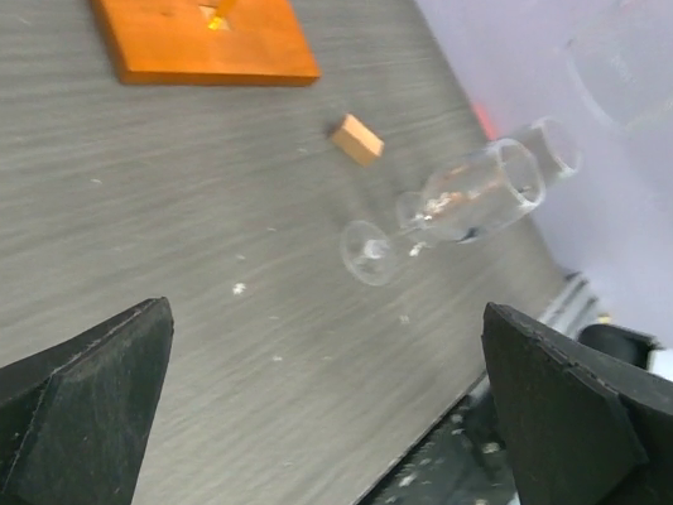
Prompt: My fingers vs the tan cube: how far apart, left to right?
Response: Right 2.6 cm

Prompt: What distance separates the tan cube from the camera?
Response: About 55.6 cm

